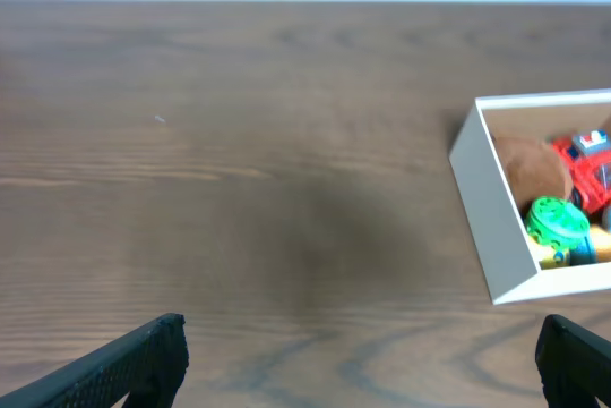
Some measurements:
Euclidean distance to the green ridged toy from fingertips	11.6in.
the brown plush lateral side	Right.
